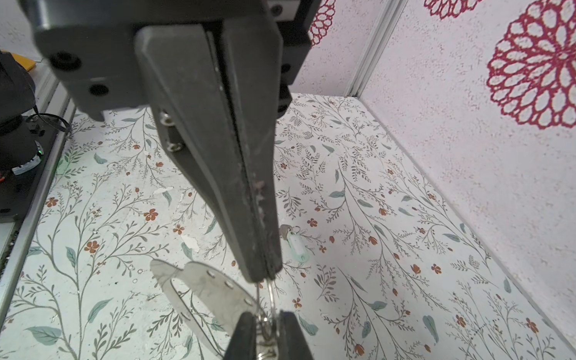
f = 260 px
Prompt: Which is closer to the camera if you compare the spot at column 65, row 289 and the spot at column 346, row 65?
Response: the spot at column 65, row 289

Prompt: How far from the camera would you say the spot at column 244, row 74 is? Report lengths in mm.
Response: approx. 83 mm

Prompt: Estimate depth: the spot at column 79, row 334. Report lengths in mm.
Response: approx. 248 mm

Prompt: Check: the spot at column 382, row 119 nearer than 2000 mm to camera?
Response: yes

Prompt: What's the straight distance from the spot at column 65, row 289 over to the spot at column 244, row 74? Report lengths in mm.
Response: approx. 333 mm

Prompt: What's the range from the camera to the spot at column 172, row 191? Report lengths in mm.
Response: approx. 394 mm

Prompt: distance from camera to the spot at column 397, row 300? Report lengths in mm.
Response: approx. 383 mm

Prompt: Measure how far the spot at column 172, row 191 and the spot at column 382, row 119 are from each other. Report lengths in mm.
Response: approx. 619 mm

